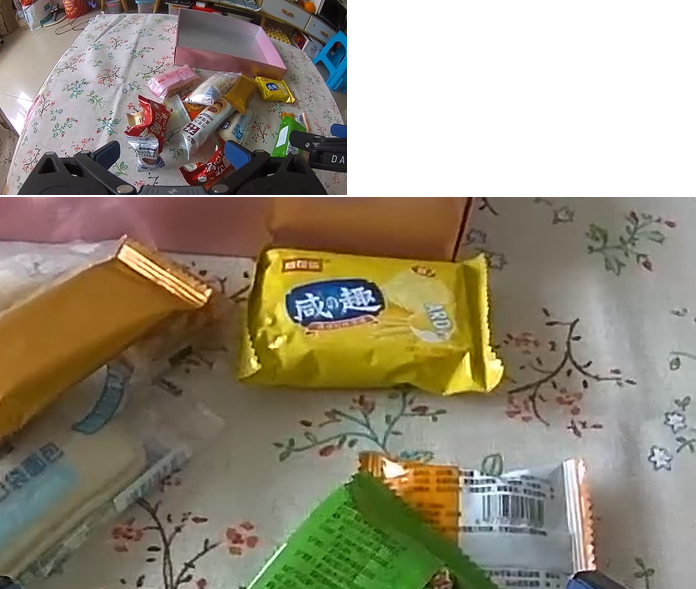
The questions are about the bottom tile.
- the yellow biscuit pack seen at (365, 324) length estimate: 3 inches
